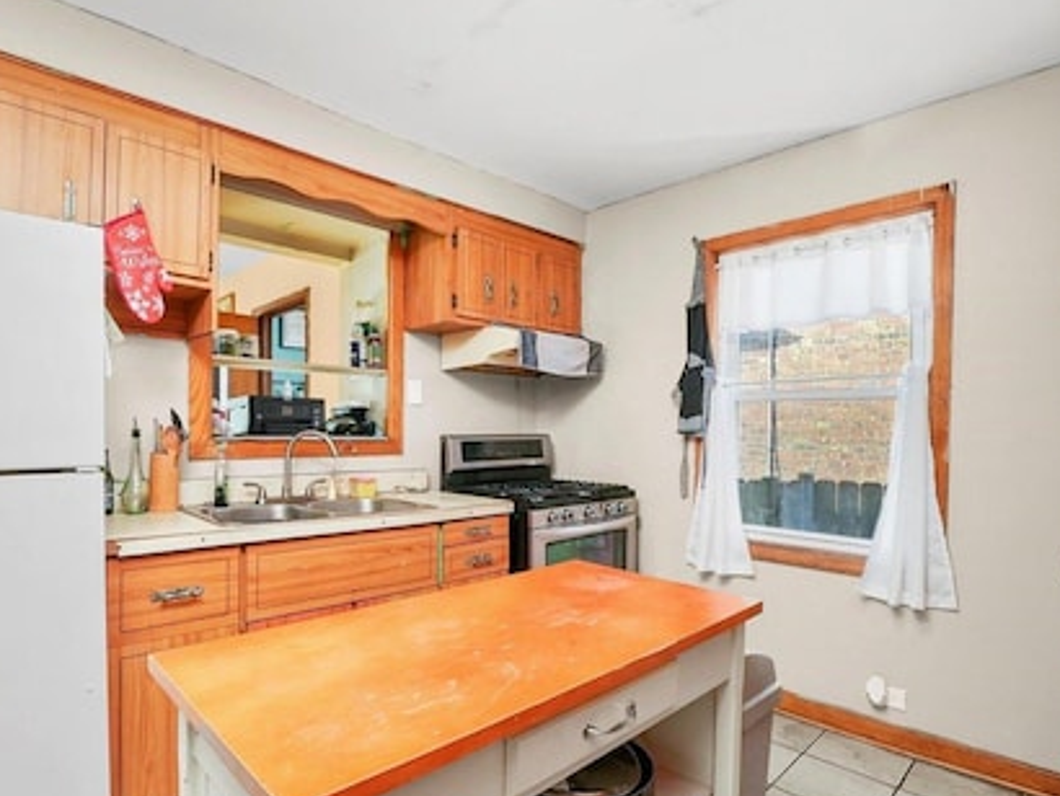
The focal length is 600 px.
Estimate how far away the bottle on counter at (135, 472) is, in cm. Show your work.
Edges: (135, 419), (130, 513)
Physical size ≈ 35.4 cm
Size in pixels = √((135 - 130)² + (513 - 419)²) = 94 px
Depth = focal length · physical size / size in pixels = 600 · 35.4 / 94 = 226.0 cm
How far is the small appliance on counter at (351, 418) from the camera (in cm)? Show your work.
Edges: (323, 429), (379, 428)
Physical size ≈ 28.2 cm
Size in pixels = √((379 - 323)² + (429 - 428)²) = 56 px
Depth = focal length · physical size / size in pixels = 600 · 28.2 / 56 = 302.1 cm
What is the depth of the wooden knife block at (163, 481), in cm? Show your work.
Edges: (163, 451), (163, 512)
Physical size ≈ 23.5 cm
Size in pixels = 512 - 451 = 61 px
Depth = focal length · physical size / size in pixels = 600 · 23.5 / 61 = 231.1 cm
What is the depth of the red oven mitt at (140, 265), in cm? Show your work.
Edges: (118, 215), (155, 324)
Physical size ≈ 38.9 cm
Size in pixels = √((155 - 118)² + (324 - 215)²) = 115 px
Depth = focal length · physical size / size in pixels = 600 · 38.9 / 115 = 203.0 cm
